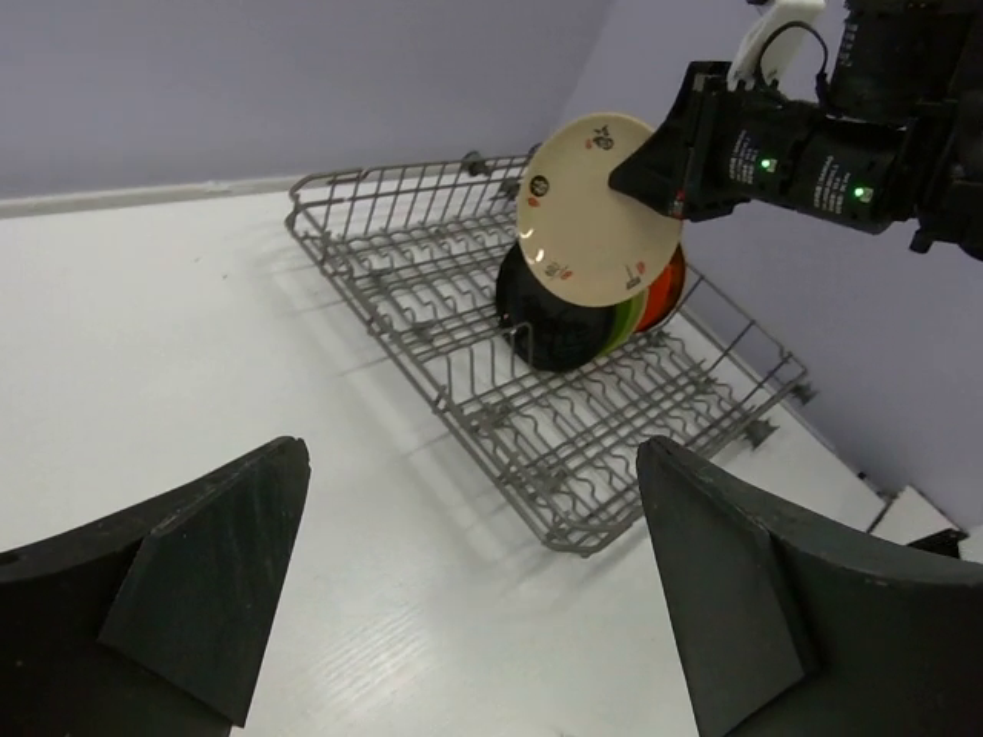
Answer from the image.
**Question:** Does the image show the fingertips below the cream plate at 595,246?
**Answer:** Yes.

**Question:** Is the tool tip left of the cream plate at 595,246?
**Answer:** yes

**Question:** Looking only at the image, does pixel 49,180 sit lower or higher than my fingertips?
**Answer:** Pixel 49,180 is higher in the image.

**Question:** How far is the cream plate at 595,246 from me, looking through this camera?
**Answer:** 49.9 cm, roughly.

